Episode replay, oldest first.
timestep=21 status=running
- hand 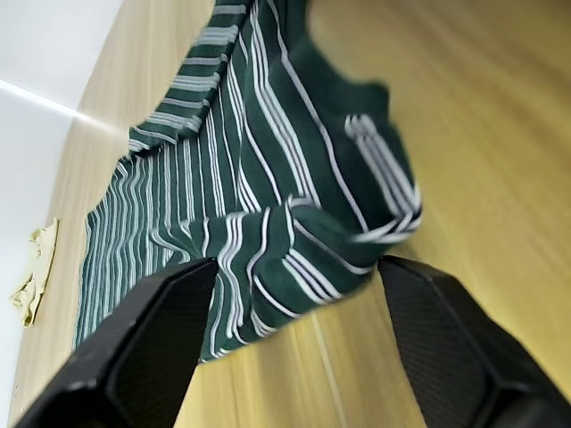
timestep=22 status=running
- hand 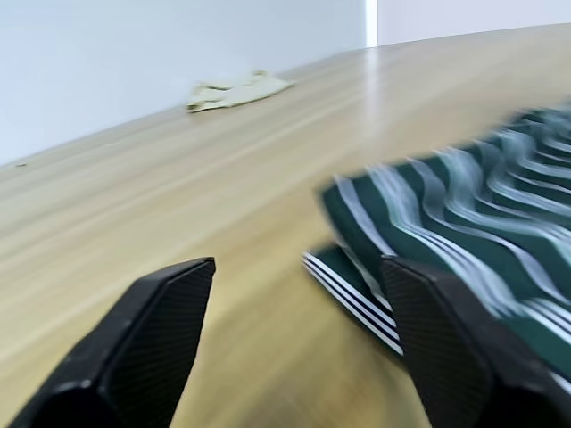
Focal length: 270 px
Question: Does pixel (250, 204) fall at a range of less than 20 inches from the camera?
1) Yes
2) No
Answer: 1) Yes

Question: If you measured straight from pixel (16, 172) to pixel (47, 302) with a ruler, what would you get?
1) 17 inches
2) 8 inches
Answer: 1) 17 inches

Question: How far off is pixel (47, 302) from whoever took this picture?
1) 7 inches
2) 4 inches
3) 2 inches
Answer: 1) 7 inches

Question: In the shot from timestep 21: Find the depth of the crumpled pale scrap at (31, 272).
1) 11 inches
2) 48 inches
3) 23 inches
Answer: 3) 23 inches

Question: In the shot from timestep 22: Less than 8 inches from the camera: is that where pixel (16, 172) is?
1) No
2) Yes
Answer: 1) No

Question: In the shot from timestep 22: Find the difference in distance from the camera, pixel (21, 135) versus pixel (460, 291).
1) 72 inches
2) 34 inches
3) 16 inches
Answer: 3) 16 inches

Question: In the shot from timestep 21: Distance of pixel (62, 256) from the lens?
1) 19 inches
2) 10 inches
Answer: 1) 19 inches

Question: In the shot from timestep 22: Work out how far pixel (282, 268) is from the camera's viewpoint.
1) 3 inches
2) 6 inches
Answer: 2) 6 inches

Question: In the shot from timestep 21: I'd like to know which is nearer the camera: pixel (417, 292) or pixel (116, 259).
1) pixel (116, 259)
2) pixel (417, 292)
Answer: 2) pixel (417, 292)

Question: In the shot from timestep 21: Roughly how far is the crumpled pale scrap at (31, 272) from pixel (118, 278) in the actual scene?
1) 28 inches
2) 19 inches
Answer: 2) 19 inches

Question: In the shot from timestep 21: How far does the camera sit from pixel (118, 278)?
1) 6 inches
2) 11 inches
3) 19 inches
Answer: 2) 11 inches

